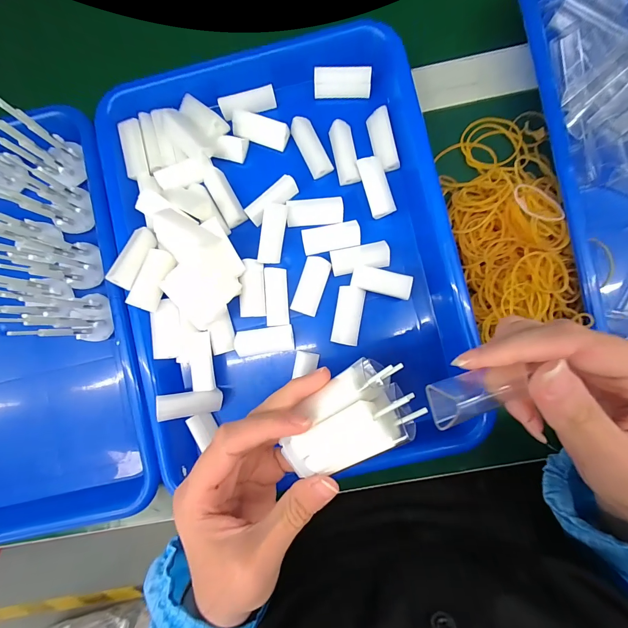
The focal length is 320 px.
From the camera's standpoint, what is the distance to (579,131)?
0.800 feet

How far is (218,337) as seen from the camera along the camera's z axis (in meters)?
0.26

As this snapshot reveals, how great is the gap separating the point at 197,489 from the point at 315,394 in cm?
7.4

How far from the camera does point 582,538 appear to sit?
0.624 ft

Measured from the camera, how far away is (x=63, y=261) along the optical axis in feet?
0.85

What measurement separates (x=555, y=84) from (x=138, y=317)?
1.171 feet

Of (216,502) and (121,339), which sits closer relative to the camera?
(216,502)

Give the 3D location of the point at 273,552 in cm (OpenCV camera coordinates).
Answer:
(-1.9, 11.3, 15.2)

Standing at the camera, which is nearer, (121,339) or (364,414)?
(364,414)

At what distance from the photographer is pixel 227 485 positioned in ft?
0.55

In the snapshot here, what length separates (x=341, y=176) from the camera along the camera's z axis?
0.849 ft

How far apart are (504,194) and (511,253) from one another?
1.83 inches

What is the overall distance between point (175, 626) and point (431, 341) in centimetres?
24.1

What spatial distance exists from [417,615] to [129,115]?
38.0cm

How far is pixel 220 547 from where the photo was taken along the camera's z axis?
6.18 inches

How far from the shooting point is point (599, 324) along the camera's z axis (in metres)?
0.23

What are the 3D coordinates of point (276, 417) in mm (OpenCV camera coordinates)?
(-18, 50, 156)

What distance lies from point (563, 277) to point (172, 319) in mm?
298

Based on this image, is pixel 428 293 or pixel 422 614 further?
pixel 428 293

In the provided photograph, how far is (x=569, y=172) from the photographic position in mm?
236

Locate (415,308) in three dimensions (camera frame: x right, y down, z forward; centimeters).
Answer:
(8.2, -0.4, 25.9)
